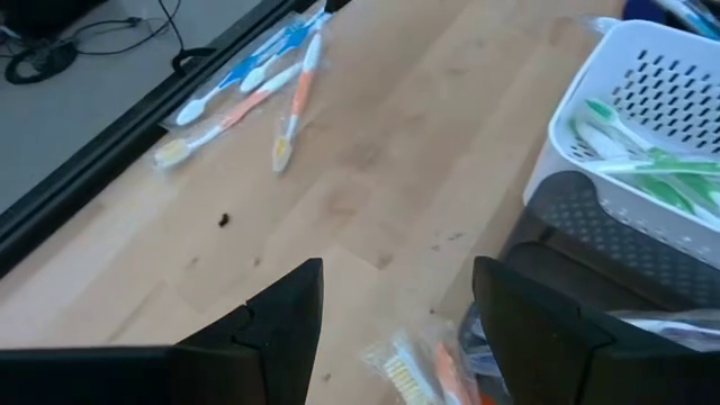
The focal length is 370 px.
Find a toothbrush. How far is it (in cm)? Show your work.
Position in the image: (176, 151)
Edge pixels: (155, 164), (292, 79)
Span in pixels = √((292 − 155)² + (164 − 79)²) = 161 px
Real span ≈ 15.5 cm
Distance from the camera = focal length × real span / span in pixels = 370 × 15.5 / 161 = 35.6 cm
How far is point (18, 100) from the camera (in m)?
1.591
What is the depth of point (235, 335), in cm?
6.2
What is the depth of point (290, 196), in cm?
31.0
